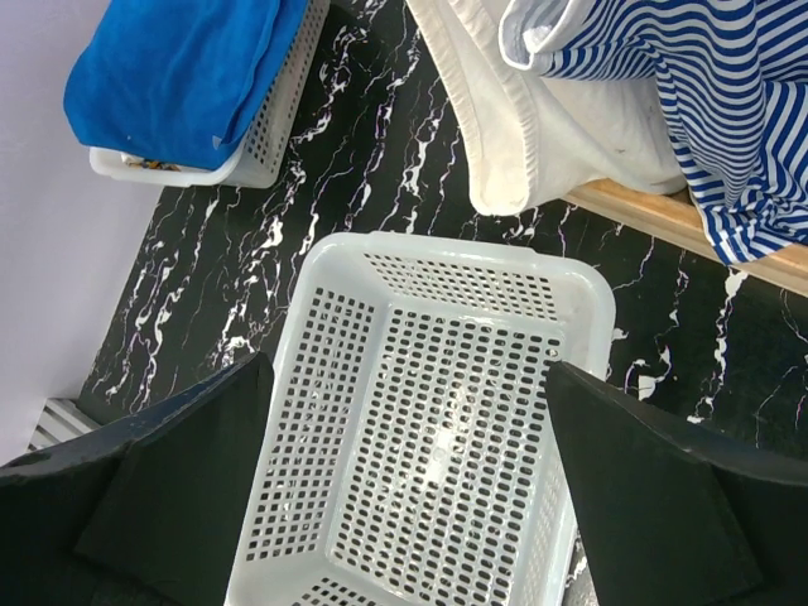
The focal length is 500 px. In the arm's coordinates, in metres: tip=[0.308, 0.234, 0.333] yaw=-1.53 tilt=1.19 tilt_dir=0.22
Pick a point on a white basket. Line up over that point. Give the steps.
White basket: at (410, 486)
Going straight down, the gripper lands at: (564, 421)
Gap right in the image ~ -0.144 m
Gap up in the image ~ -0.056 m
Image right, in the arm's axes = (cos(yaw), sin(yaw)) = (cos(-1.53), sin(-1.53)) = (0.041, -0.999)
Image up, in the arm's axes = (-sin(yaw), cos(yaw)) = (0.999, 0.041)
Move = gap right * image right + gap up * image up = -0.144 * (0.041, -0.999) + (-0.056) * (0.999, 0.041) = (-0.062, 0.142) m
New position = tip + move = (0.308, 0.234) + (-0.062, 0.142) = (0.246, 0.376) m
Distance to move = sqrt((-0.062)**2 + 0.142**2) = 0.155 m
Already lined up (within 0.02 m)? 0.155 >= 0.02, so no
